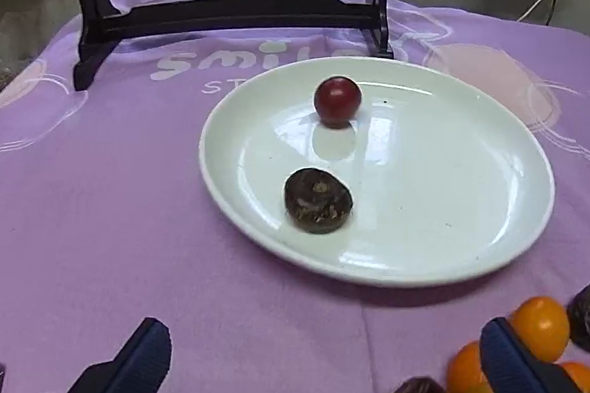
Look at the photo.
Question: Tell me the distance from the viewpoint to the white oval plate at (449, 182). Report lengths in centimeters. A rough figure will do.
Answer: 29 cm.

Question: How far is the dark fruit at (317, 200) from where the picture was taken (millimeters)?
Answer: 243 mm.

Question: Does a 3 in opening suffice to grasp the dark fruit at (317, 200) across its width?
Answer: Yes.

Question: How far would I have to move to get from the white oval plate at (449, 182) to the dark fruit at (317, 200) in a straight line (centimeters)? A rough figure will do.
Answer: 11 cm.

